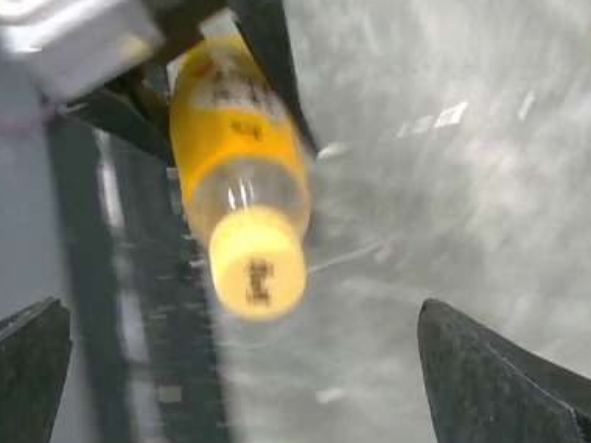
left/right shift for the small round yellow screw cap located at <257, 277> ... right 0.1 inches
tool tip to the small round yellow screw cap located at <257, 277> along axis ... 1.2 inches
